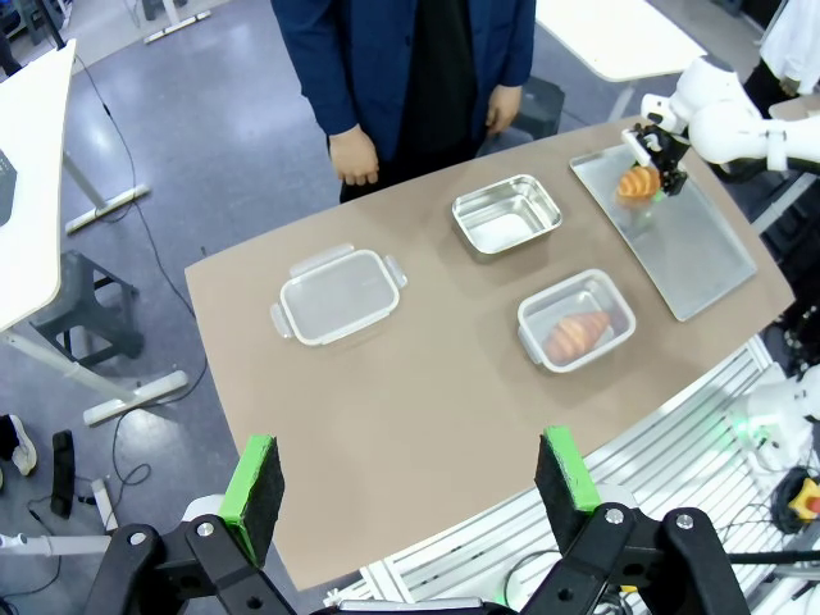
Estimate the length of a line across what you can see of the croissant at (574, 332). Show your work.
True span ≈ 7.0 cm
Opposite edges: (561, 319), (591, 349)
Span in the image = sqrt((591 - 561)^2 + (349 - 319)^2) = 42 px
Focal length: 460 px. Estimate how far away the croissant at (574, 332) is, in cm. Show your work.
Depth = focal length * true span / span in the image = 460 * 7.0 / 42 = 76.7 cm
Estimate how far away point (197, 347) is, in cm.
168.3
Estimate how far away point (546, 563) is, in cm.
73.7
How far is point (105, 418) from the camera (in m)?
1.532
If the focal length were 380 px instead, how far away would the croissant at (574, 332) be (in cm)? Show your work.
Depth = focal length * true span / span in the image = 380 * 7.0 / 42 = 63.3 cm
